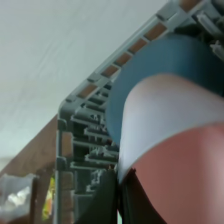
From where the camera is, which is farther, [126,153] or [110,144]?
[110,144]

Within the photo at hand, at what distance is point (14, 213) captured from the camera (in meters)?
0.795

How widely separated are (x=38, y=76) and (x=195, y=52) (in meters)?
0.470

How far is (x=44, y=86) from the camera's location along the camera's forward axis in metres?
0.629

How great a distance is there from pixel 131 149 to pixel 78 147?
42.2cm

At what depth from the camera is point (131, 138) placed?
0.094m

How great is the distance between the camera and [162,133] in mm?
79

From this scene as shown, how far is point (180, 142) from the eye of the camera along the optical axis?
0.460ft

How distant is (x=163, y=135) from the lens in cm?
7.7

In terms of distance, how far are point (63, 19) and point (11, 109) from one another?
0.405 m

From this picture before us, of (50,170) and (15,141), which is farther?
(15,141)

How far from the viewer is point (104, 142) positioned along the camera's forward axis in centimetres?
47.5

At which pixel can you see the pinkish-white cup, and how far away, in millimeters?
(210, 149), 135 millimeters

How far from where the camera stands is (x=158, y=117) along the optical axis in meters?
0.091

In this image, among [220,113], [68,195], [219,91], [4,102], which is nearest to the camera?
[220,113]

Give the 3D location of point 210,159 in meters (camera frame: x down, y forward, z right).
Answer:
(0.032, 0.134, 0.066)

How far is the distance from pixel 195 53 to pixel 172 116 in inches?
7.21

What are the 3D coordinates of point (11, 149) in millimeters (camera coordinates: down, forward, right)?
(182, 981, -486)
